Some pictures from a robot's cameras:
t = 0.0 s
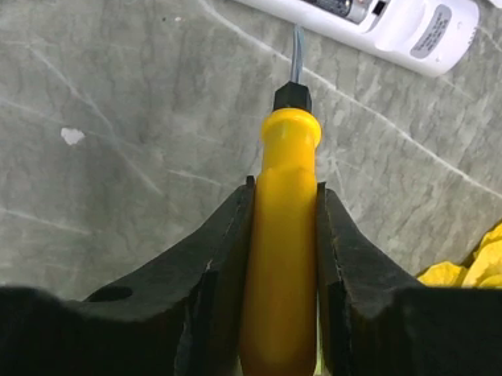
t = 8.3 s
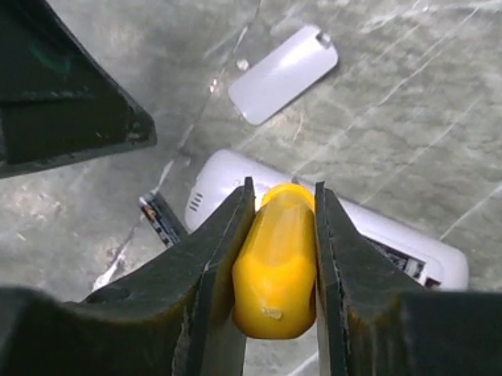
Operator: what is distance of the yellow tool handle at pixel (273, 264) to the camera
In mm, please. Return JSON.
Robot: {"value_mm": 103}
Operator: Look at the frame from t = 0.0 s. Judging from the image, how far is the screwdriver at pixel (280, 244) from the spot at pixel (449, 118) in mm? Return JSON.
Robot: {"value_mm": 225}
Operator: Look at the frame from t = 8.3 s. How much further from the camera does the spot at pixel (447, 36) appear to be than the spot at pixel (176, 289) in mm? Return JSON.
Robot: {"value_mm": 184}
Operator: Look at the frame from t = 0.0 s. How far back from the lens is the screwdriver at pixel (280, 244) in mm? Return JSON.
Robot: {"value_mm": 124}
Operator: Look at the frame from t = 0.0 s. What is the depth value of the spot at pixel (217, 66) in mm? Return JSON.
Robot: {"value_mm": 235}
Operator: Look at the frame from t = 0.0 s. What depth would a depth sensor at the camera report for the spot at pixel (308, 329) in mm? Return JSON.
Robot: {"value_mm": 113}
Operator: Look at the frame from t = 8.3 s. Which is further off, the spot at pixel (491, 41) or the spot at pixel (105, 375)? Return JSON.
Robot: {"value": "spot at pixel (491, 41)"}
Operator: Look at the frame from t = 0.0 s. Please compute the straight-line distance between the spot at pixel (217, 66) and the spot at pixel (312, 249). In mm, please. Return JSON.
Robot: {"value_mm": 133}
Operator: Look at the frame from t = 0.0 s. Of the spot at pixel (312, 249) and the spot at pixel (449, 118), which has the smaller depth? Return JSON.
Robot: {"value": "spot at pixel (312, 249)"}
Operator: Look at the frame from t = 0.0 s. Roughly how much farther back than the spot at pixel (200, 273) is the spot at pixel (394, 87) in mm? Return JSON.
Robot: {"value_mm": 189}
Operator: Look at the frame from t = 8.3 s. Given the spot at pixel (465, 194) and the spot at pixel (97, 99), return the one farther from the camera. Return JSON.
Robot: {"value": "spot at pixel (465, 194)"}
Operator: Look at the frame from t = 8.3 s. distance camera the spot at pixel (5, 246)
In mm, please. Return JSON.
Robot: {"value_mm": 300}
